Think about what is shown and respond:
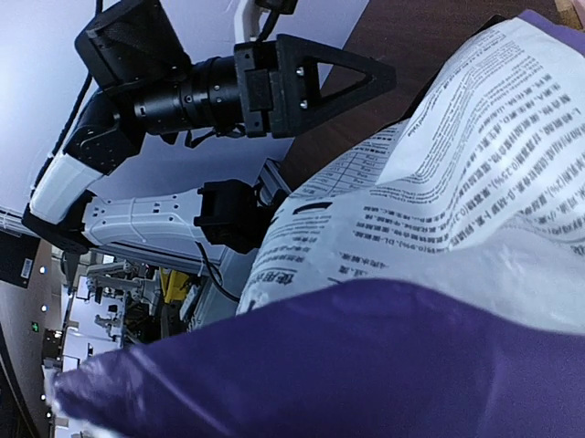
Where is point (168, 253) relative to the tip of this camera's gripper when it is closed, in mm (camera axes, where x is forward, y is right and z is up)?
(568, -293, -28)

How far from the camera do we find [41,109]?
1.387 ft

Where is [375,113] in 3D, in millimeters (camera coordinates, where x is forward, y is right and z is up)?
(393, 105, 139)

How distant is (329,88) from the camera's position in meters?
0.508

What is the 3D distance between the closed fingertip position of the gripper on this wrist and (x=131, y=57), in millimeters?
222

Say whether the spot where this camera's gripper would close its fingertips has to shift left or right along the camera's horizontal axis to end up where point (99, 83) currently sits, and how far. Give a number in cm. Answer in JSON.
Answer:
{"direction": "left", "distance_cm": 16.1}

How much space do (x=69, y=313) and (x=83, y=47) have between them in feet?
13.308

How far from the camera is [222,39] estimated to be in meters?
0.477

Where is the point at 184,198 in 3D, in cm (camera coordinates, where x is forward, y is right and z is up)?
(40.5, -15.4, 2.5)

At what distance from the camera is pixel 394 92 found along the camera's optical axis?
0.368 meters

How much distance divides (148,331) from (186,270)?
345.9cm

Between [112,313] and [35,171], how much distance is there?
3.515 meters

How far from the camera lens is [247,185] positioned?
0.423 meters

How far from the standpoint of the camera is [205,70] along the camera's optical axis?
0.212m

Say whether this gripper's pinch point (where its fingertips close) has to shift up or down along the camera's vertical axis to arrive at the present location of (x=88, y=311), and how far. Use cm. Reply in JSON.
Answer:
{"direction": "down", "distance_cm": 111.9}

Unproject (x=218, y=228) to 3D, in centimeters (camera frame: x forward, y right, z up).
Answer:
(39.2, -10.1, -1.5)

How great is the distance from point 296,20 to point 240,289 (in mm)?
522

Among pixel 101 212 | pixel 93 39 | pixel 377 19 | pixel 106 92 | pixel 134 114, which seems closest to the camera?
pixel 93 39

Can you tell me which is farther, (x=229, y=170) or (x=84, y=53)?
(x=229, y=170)

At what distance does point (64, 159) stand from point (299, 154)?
38.1 cm

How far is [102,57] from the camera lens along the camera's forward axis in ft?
0.580

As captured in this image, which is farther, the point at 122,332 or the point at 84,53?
the point at 122,332

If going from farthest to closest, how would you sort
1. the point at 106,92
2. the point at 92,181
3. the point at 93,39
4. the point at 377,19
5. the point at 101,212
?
the point at 377,19, the point at 101,212, the point at 92,181, the point at 106,92, the point at 93,39

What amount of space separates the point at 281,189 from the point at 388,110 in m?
0.250

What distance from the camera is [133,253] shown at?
0.621 metres

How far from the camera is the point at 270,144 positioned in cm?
60.7

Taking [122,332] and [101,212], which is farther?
[122,332]
